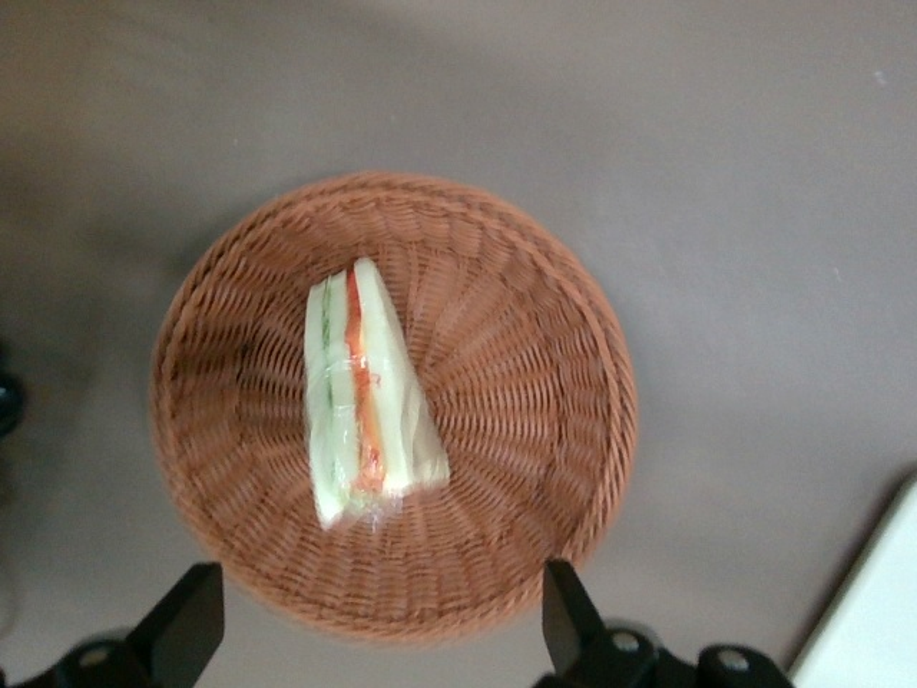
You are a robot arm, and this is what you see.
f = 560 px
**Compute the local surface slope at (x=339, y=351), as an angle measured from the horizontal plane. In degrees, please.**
34

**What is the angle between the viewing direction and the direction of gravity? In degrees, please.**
9

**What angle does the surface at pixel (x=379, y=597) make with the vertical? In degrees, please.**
43

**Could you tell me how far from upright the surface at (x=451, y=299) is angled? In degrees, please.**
87

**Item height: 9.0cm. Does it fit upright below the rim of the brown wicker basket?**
no

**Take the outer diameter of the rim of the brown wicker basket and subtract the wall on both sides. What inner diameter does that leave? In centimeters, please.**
27.3

